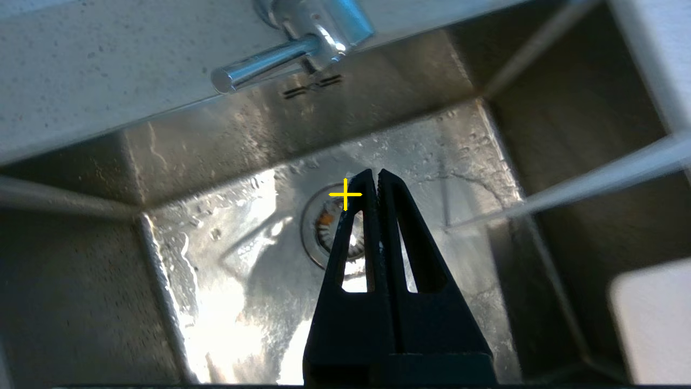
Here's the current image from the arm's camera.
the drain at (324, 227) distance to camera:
18.7 inches.
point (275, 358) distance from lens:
17.3 inches.
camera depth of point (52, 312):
11.7 inches.
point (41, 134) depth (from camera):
9.7 inches.
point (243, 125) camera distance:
12.9 inches.
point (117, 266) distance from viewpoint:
15.6 inches.
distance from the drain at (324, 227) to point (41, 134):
12.1 inches.
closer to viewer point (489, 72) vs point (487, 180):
Point (489, 72).
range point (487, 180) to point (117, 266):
18.7 inches.
